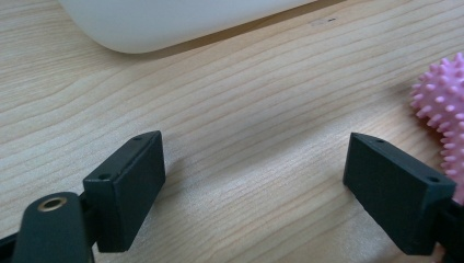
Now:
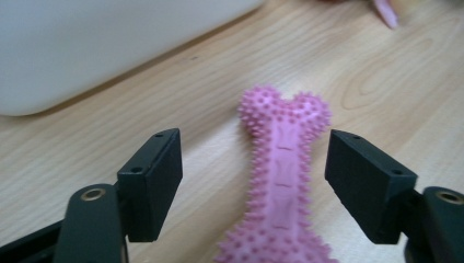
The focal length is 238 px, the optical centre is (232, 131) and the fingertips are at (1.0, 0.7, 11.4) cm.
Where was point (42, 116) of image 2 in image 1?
[147, 60]
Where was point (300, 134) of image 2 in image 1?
out of view
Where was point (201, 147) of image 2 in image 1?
[349, 131]
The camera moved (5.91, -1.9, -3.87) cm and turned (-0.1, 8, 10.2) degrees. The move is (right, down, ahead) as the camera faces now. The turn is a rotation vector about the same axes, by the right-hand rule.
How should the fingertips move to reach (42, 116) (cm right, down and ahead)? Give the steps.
Match in image 1: (147, 60)
Lens distortion: small
Corrected for the turn = (147, 60) rotated by (0.1, -8, -10.2) degrees = (95, 75)
Shift in x = 95 - 42 = 53 px
Pixels from centre = 95 - 232 = -137 px
Depth = (focal length × move right - pixels from centre × move ahead) / shift = (238 × 5.91 - (-137) × (-3.87)) / 53 = (1406.58 - 530.19) / 53 = 876.39 / 53 = 16.5 cm
Right of the camera ≈ -13.3 cm
Down from the camera ≈ -1.1 cm
From the fingertips = (right, down, depth) - fingertips = (-13.3, -1.1, 16.5) - (1.0, 0.7, 11.4) = (-14.3, -1.8, 5.1) cm
Between the fingers? no
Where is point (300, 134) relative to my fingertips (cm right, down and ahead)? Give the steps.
Match in image 1: out of view, so can't triangulate
Depth ≈ 13.7 cm
Right of the camera = (x - centre x) × depth / focal length = (300 - 232) × 13.7 / 238 = 3.9 cm
Down from the camera = (y - centre y) × depth / focal length = (134 - 131) × 13.7 / 238 = 0.2 cm
From the fingertips = (right, down, depth) - fingertips = (3.9, 0.2, 13.7) - (1.0, 0.7, 11.4) = (2.9, -0.5, 2.3) cm
Between the fingers? no
